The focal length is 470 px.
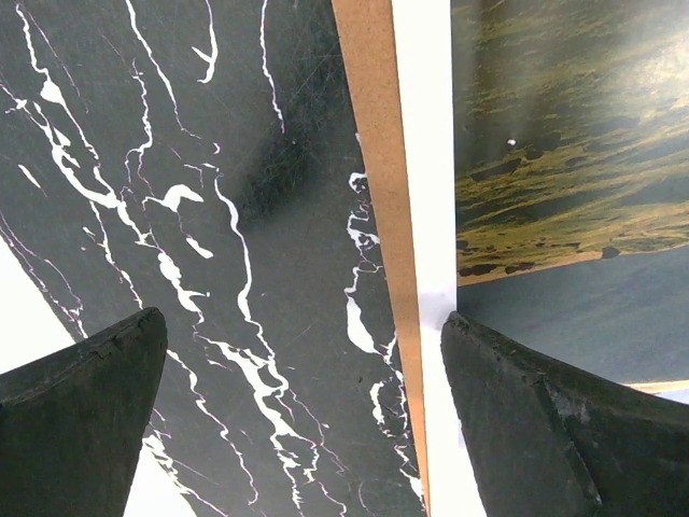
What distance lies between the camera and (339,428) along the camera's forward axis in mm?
206

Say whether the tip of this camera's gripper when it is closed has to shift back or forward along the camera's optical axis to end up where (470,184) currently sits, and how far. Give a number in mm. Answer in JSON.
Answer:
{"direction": "back", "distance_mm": 25}

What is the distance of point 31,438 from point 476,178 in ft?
0.364

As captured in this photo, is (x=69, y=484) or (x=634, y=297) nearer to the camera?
(x=69, y=484)

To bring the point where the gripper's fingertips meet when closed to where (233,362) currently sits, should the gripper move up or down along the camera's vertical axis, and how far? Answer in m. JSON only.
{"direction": "down", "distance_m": 0.025}

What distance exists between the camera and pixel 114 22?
0.122 metres

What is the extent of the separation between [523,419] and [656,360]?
72 mm

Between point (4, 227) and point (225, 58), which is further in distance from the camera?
point (4, 227)

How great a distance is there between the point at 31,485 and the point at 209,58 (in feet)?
0.344

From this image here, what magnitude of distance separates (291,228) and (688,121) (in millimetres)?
103

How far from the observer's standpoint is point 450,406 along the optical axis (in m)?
0.174

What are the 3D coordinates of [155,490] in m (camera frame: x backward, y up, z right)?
(-0.301, -0.157, -0.128)

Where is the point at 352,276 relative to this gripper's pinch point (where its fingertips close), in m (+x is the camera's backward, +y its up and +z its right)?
(-0.005, 0.013, 0.016)

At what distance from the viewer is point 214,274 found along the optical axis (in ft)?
0.553

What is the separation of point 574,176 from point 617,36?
31 millimetres

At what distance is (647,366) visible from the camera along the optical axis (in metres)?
0.144

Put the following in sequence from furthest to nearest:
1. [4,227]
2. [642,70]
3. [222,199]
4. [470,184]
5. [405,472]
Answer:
1. [405,472]
2. [4,227]
3. [222,199]
4. [470,184]
5. [642,70]

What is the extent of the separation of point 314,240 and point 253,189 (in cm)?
2.5

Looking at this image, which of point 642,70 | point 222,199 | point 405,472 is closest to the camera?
point 642,70

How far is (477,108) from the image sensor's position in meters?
0.112

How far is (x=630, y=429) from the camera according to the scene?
0.215 ft

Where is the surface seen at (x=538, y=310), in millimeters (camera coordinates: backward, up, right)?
(-141, -15, 57)

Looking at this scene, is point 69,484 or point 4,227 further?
point 4,227

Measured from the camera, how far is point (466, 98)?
111 mm

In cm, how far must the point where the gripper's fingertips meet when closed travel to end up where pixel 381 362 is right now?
4.2

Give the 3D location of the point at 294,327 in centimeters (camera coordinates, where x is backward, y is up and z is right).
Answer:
(-17.5, -2.6, -1.9)

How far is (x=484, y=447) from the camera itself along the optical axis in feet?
0.384
